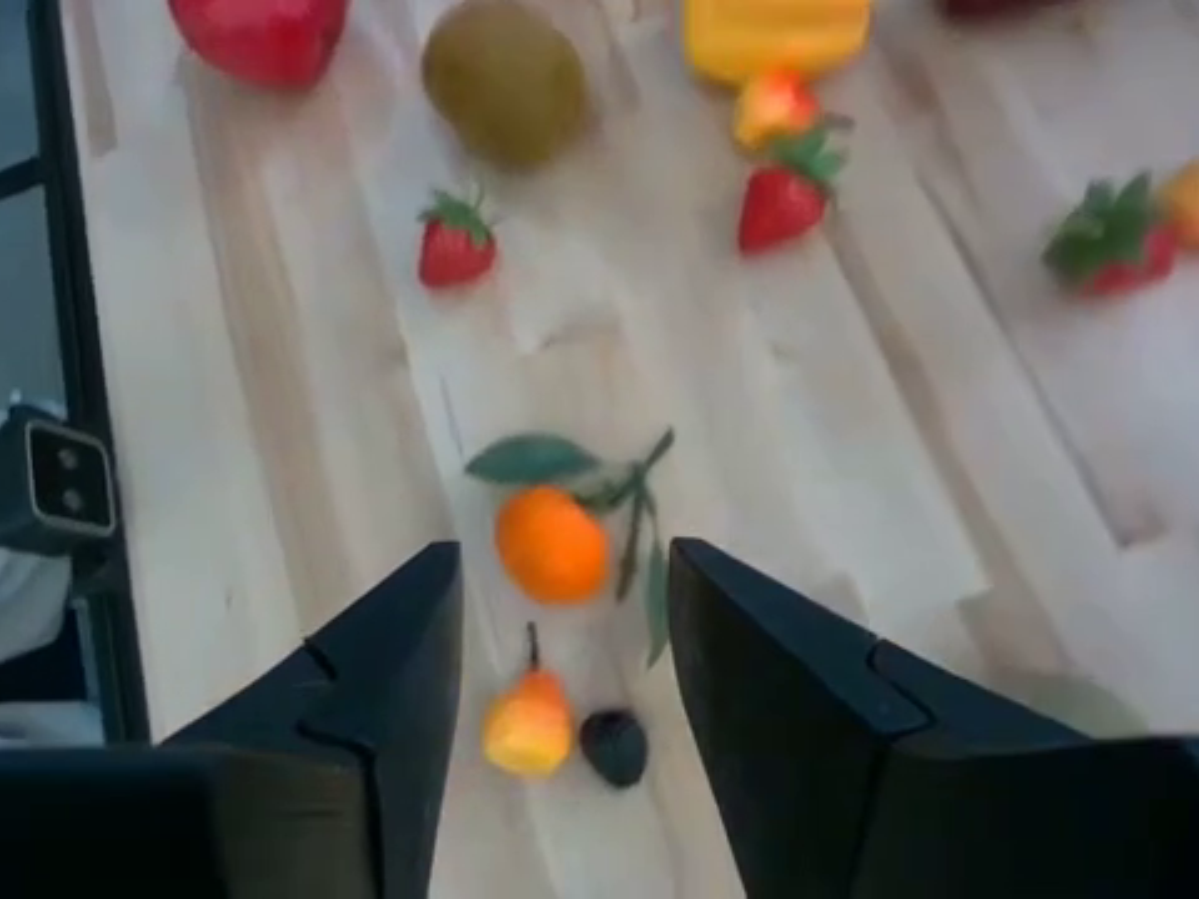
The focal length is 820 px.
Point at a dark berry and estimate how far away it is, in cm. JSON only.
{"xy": [610, 747], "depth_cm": 27.2}
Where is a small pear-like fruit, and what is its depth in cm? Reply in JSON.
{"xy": [533, 727], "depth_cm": 27.1}
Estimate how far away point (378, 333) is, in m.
0.353
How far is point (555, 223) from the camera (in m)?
0.351
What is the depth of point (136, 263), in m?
0.389
